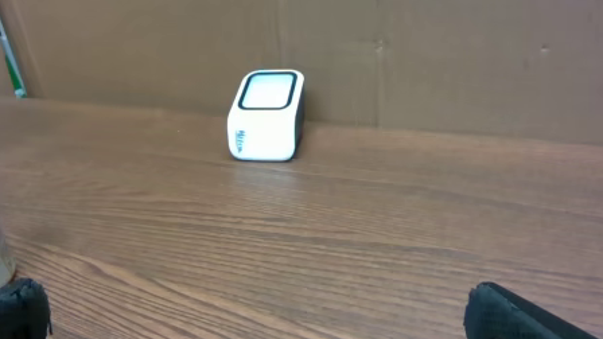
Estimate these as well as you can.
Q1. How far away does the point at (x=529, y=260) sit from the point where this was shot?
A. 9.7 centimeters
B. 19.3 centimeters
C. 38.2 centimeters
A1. C. 38.2 centimeters

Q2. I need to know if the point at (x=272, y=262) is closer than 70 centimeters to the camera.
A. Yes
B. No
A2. A. Yes

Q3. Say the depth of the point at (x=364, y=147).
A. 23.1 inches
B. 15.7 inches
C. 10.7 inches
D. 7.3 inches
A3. A. 23.1 inches

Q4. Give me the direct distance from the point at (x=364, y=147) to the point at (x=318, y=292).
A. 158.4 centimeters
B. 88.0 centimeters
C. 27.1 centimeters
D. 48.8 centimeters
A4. C. 27.1 centimeters

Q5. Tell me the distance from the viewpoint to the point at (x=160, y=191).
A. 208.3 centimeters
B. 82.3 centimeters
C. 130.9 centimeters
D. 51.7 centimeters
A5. D. 51.7 centimeters

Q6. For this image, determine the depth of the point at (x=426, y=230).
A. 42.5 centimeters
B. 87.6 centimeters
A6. A. 42.5 centimeters

